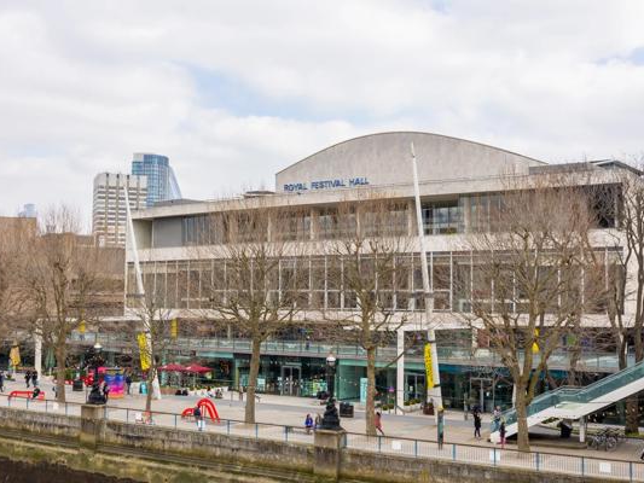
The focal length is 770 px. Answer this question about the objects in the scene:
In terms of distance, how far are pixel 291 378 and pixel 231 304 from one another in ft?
45.0

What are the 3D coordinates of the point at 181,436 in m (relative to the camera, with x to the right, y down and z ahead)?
(-5.62, 7.82, 30.85)

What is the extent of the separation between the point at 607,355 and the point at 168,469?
22988 millimetres

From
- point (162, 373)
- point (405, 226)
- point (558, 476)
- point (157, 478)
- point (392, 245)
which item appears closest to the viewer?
point (558, 476)

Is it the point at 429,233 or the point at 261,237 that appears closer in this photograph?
the point at 261,237

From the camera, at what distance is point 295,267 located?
42.8m

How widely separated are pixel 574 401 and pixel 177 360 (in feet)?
111

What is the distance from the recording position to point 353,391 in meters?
49.2

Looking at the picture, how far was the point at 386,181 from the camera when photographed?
184 feet

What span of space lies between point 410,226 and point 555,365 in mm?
12780

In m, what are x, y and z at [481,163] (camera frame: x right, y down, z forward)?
(10.88, -5.31, 52.25)

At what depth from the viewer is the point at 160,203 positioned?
7037 centimetres

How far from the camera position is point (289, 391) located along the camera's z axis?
5100 centimetres

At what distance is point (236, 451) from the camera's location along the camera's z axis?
2938cm

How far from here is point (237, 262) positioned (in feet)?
129

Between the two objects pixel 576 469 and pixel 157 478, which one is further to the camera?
pixel 157 478

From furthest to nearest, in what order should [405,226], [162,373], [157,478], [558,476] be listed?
1. [162,373]
2. [405,226]
3. [157,478]
4. [558,476]

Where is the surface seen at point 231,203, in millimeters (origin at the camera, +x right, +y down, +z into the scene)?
(-5643, -2371, 47914)

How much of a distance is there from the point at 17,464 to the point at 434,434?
19.1 meters

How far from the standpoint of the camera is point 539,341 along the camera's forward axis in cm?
3277

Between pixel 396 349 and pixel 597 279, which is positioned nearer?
pixel 597 279

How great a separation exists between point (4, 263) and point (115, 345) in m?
15.6

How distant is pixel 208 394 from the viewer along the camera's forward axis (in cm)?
4940
